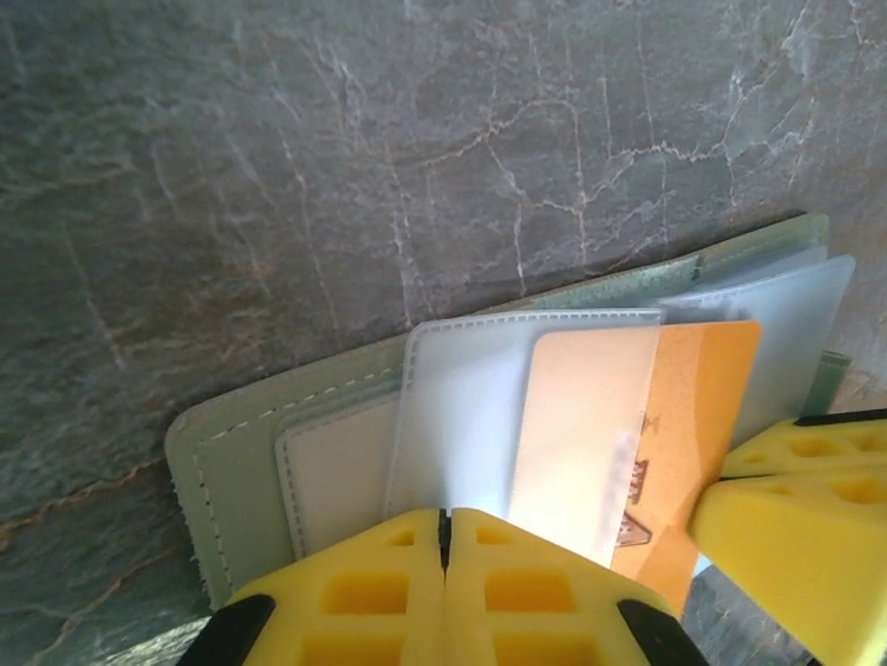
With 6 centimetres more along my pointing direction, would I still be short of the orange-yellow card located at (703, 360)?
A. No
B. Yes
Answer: A.
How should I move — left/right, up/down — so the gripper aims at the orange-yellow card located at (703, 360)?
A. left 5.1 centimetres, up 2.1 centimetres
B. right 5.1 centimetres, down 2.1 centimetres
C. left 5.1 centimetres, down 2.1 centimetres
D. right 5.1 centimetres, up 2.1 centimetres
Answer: D.
